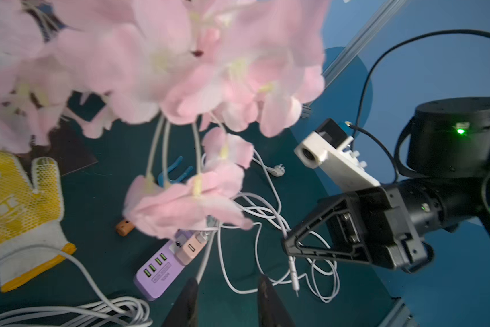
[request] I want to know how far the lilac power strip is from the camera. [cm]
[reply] 29.7 cm
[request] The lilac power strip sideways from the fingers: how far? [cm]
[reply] left by 10.2 cm
